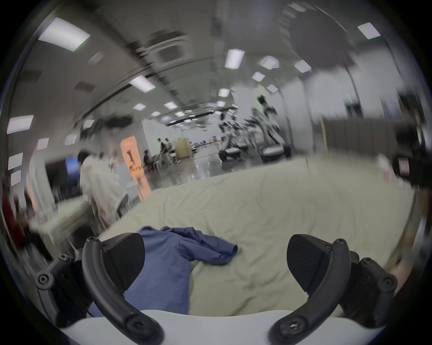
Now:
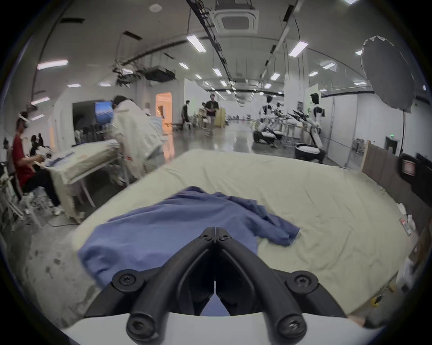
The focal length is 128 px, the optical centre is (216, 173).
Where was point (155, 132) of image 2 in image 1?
[118, 183]
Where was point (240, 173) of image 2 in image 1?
[191, 202]
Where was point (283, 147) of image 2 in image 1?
[250, 157]
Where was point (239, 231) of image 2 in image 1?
[174, 259]
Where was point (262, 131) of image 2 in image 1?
[226, 149]
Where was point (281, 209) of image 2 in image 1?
[224, 228]
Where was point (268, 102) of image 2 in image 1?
[222, 119]
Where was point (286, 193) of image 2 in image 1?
[232, 208]
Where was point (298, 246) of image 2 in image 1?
[237, 263]
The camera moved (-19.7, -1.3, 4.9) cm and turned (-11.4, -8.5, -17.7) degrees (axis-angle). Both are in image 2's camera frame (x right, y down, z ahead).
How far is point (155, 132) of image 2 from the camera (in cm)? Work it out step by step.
In image 1: (118, 183)
Lens distortion: too large to triangulate
Depth ≈ 101.9 cm
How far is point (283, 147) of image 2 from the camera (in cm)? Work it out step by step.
In image 1: (250, 157)
Lens distortion: too large to triangulate
Depth ≈ 352.6 cm
